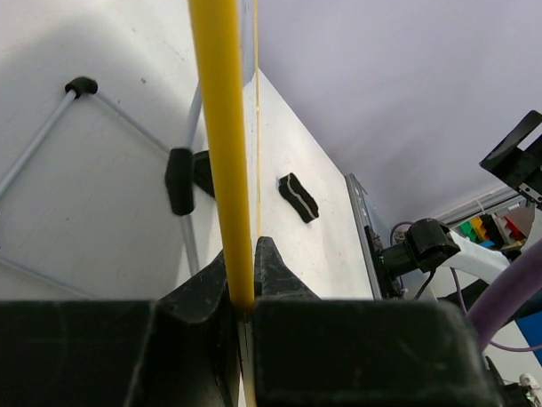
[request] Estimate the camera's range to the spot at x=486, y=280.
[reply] ~76.1 cm
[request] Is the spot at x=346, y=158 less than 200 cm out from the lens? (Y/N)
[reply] Y
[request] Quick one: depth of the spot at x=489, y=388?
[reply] ~2.9 cm
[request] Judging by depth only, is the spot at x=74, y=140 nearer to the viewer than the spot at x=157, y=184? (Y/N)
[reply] Y
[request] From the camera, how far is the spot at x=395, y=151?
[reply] ~89.4 cm
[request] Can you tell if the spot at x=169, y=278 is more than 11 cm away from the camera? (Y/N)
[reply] Y
